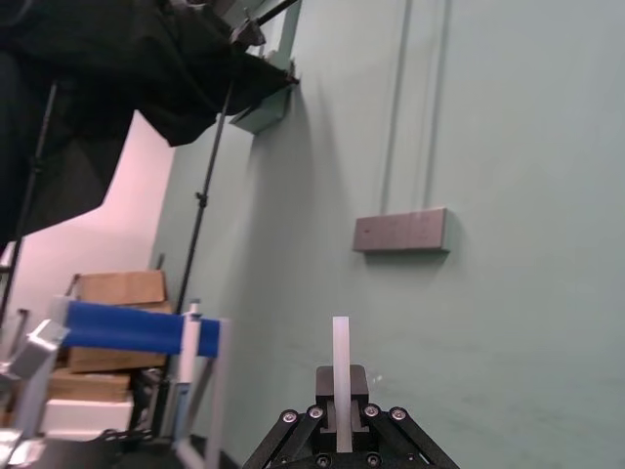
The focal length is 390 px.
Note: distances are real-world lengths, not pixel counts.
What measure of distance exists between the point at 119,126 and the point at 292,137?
58.4cm

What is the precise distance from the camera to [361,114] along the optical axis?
1.13m

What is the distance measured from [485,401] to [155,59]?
1216 millimetres

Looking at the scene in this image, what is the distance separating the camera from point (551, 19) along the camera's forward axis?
29.07 inches

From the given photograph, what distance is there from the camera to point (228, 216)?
67.67 inches

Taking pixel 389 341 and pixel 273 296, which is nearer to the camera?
pixel 389 341

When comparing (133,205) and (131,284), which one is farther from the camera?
(133,205)

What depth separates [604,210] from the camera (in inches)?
23.62

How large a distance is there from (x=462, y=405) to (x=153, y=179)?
243.4 cm

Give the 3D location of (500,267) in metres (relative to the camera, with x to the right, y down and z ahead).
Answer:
(0.342, 0.049, 0.710)

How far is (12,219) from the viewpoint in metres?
1.09

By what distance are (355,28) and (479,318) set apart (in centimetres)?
101.2

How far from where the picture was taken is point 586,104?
0.66 metres

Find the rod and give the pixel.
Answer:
[342,362]

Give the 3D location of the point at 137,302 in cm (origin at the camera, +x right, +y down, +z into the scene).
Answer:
(-82.0, 28.2, 175.1)

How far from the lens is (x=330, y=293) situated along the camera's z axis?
3.495ft

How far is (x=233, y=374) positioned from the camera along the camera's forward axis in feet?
4.51
